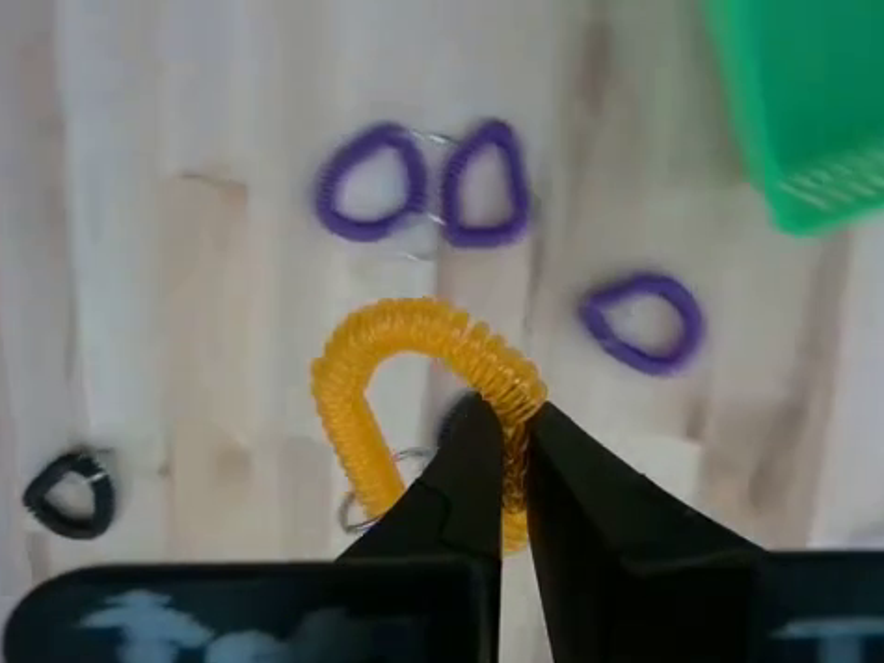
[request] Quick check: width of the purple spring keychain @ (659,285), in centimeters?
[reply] 5.0cm wide.
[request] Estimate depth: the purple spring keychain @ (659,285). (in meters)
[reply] About 0.264m.
